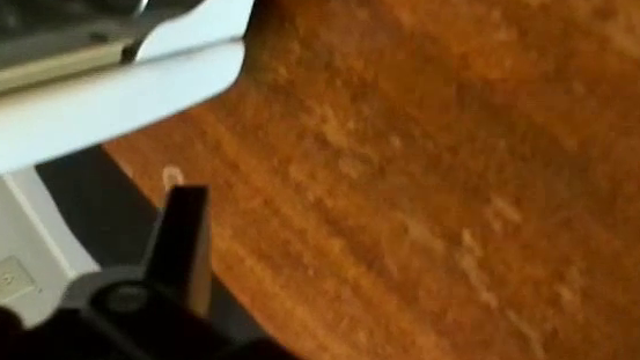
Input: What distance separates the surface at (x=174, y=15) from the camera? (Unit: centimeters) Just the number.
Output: 27.8
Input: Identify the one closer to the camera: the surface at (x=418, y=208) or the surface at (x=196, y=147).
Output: surface at (x=418, y=208)
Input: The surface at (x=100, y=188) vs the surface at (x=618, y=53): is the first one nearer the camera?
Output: no
